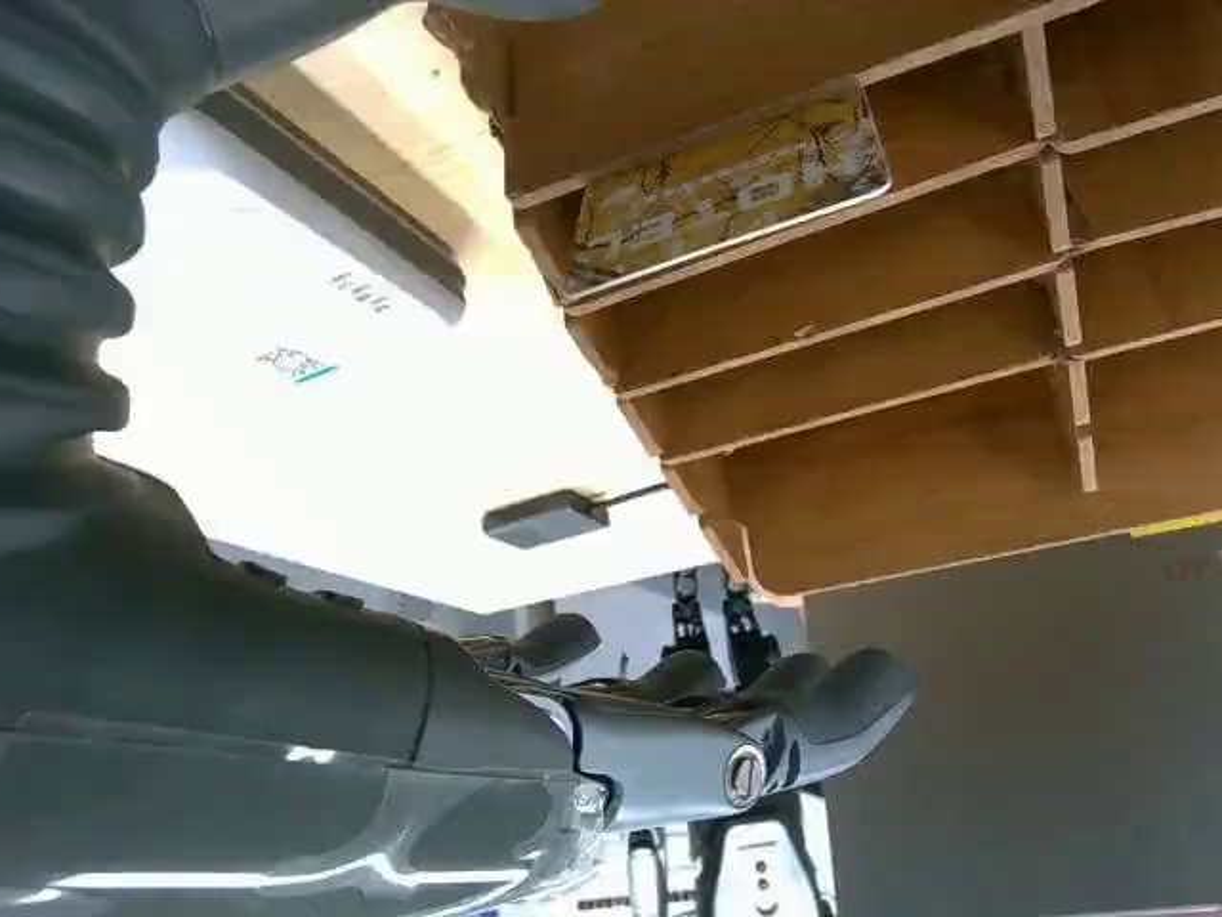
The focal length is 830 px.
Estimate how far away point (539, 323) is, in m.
0.352
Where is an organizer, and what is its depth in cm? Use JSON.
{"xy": [1102, 325], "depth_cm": 18.5}
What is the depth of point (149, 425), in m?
0.363
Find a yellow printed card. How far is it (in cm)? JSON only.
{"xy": [728, 186], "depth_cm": 13.7}
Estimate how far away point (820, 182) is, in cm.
12.7
